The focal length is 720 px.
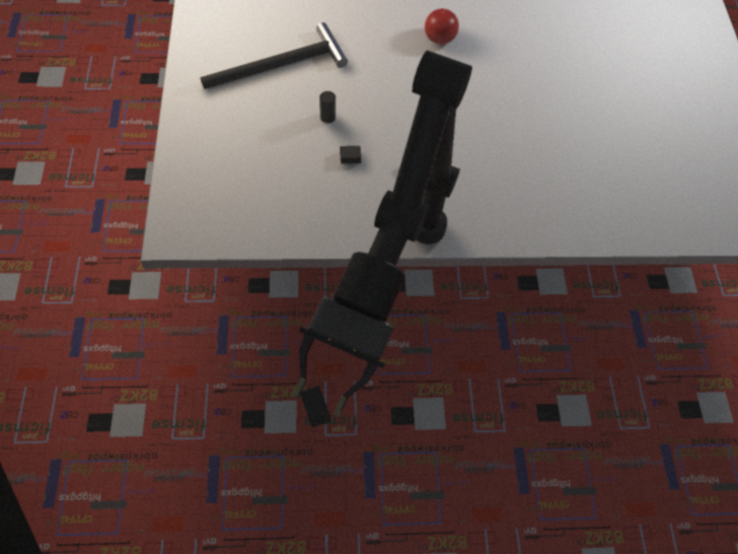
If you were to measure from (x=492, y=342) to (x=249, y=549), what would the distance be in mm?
805

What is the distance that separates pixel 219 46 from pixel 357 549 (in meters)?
1.166

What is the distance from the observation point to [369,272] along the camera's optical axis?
89.0 centimetres

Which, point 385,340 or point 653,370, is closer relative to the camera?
point 385,340

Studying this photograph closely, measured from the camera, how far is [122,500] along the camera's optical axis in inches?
67.04

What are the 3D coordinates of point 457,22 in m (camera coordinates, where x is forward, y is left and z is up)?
(1.510, -0.187, 0.534)

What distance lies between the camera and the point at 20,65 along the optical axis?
2.321 m

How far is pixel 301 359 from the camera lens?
0.901m

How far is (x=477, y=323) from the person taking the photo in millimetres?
1961

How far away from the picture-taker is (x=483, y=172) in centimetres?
139.4

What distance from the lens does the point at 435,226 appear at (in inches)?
50.60

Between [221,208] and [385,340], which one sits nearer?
[385,340]

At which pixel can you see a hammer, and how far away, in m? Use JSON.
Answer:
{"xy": [281, 59], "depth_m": 1.479}

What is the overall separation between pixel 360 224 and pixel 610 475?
0.966m

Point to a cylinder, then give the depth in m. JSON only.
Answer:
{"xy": [327, 107], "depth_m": 1.390}

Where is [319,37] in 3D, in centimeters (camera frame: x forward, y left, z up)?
(153.5, 10.5, 51.1)

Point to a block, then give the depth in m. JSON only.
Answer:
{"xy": [350, 154], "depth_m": 1.377}

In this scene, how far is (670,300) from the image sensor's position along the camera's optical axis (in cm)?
202.0

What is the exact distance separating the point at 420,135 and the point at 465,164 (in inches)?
21.71

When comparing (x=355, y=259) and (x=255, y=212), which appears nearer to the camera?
(x=355, y=259)
